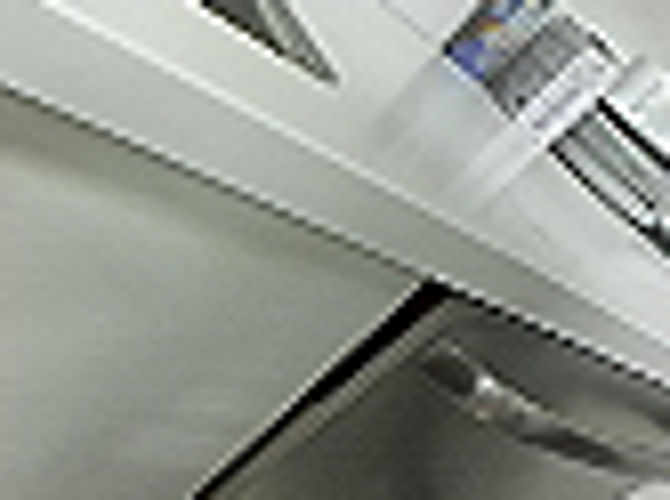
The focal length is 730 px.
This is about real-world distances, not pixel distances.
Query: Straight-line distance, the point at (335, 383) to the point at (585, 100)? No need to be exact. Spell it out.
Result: Sixty-nine centimetres.
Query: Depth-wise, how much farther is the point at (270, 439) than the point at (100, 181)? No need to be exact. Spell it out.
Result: Twenty-four centimetres.
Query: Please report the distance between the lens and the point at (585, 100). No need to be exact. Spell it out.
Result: One hundred seven centimetres.
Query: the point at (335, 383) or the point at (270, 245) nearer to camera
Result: The point at (270, 245).
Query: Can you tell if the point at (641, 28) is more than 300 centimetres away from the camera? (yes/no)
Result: No.
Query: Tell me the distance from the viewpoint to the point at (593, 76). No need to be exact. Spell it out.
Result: One hundred five centimetres.
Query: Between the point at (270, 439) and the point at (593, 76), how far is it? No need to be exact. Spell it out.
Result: Seventy-three centimetres.
